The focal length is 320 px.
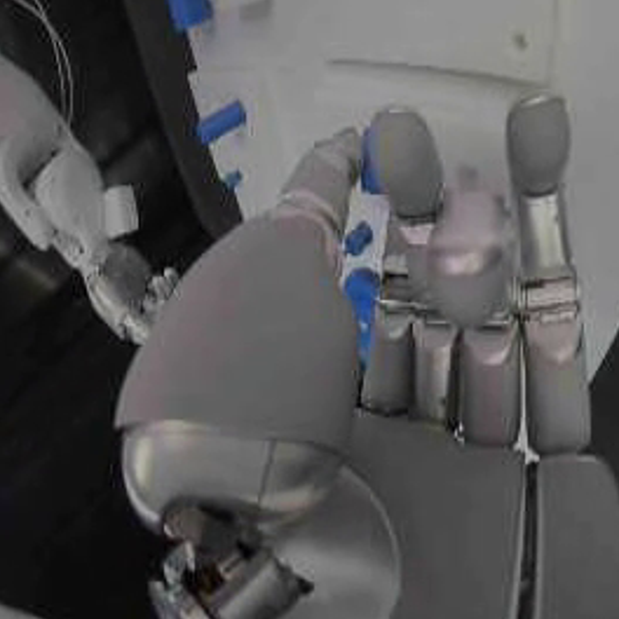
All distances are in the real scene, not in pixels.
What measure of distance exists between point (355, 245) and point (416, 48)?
0.11 m

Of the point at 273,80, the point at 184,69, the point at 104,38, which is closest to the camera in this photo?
the point at 273,80

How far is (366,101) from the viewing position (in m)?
0.13

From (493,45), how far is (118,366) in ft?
4.24

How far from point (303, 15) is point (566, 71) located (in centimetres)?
12.8

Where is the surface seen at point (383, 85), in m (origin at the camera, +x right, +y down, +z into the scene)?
(0.032, -0.080, 0.124)

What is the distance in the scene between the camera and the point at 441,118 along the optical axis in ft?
0.34

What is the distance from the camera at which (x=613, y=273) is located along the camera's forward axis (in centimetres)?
8.3

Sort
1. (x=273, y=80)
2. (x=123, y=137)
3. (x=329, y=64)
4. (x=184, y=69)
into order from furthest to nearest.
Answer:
(x=123, y=137) → (x=184, y=69) → (x=273, y=80) → (x=329, y=64)

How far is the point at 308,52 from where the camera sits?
148 millimetres

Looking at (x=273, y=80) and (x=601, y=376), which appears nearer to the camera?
(x=601, y=376)

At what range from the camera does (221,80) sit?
226 millimetres

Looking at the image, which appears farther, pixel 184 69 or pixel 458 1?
pixel 184 69

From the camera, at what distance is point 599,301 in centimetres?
9.4

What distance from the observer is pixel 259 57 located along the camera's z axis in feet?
0.61

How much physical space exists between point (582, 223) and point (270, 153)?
0.661ft

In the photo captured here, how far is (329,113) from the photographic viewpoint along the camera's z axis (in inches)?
6.04

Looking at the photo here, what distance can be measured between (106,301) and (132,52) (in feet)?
2.22

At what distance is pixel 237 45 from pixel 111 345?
1.26 meters

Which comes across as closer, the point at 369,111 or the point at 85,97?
the point at 369,111

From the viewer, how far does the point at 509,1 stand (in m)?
0.06

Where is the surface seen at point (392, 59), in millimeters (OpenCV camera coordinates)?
(32, -79, 106)

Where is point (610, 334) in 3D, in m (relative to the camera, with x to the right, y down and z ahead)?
(0.124, 0.015, 0.095)
